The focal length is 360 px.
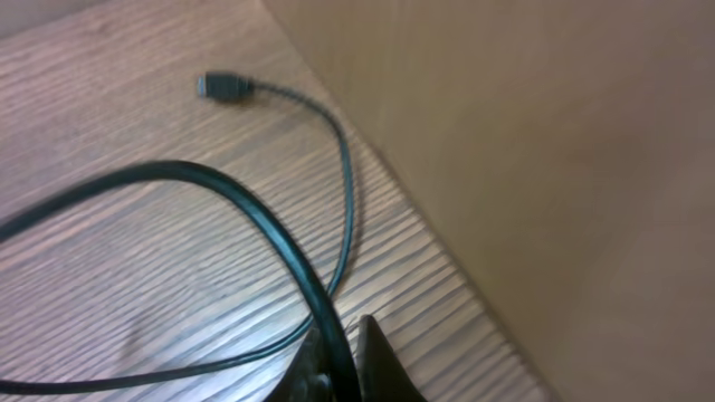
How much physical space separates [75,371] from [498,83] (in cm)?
23.8

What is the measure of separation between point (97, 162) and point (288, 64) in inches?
5.60

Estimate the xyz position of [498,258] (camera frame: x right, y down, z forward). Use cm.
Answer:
(6.4, 2.6, 16.0)

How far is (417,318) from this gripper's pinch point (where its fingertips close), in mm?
114

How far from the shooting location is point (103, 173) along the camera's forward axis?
0.748 ft

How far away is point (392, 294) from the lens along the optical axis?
0.20 m

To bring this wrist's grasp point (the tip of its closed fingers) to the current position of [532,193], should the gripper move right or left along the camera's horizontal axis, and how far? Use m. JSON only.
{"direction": "right", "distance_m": 0.059}

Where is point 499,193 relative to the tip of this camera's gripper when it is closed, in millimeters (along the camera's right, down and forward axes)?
(55, -37, 40)

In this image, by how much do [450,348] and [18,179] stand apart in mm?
281

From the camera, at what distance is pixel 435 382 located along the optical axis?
0.19 meters

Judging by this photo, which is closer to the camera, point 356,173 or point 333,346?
point 333,346

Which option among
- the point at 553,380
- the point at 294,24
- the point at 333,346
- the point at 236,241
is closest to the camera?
the point at 333,346

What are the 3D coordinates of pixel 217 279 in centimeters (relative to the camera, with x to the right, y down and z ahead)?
(-7.8, 4.6, 20.5)

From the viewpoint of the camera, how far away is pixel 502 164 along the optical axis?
125 millimetres

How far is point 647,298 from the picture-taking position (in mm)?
100

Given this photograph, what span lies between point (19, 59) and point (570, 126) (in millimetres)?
352

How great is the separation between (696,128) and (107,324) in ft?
0.82

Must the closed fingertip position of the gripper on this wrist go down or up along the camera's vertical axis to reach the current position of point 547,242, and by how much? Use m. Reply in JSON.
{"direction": "up", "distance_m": 0.020}

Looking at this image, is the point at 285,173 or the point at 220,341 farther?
the point at 285,173

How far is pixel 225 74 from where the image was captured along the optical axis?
0.24 metres

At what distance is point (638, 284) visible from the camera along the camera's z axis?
0.10 metres

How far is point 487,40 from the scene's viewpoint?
102mm

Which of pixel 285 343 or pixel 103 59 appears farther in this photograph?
pixel 103 59

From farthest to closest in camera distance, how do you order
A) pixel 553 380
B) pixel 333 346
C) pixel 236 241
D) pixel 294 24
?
pixel 294 24, pixel 236 241, pixel 553 380, pixel 333 346

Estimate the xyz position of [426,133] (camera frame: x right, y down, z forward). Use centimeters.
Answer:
(3.2, -2.9, 16.0)

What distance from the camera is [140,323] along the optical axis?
0.20m

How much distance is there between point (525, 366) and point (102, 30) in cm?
36.4
